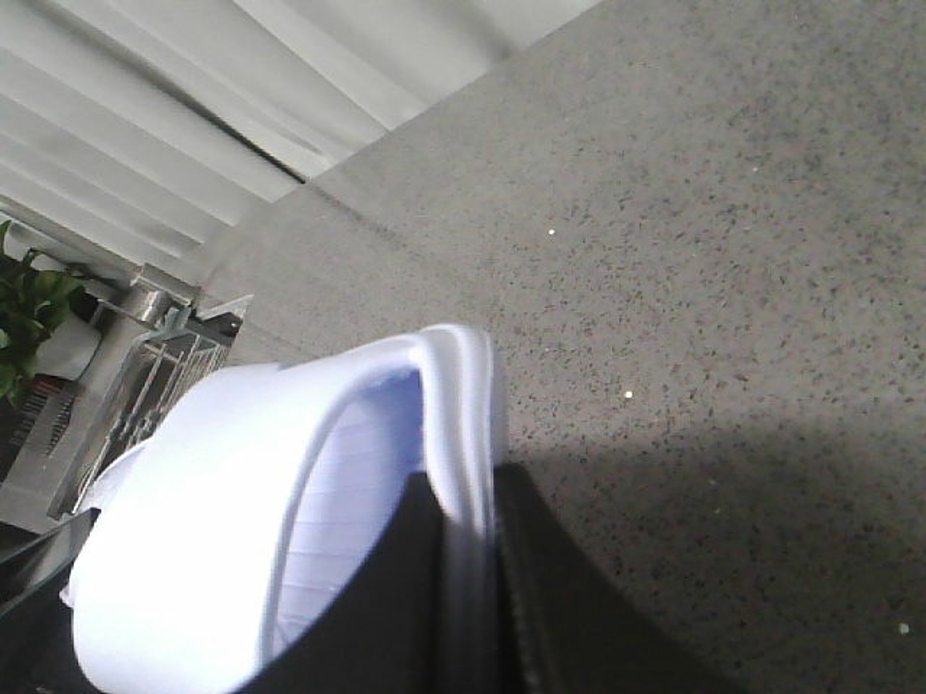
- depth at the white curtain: 100 centimeters
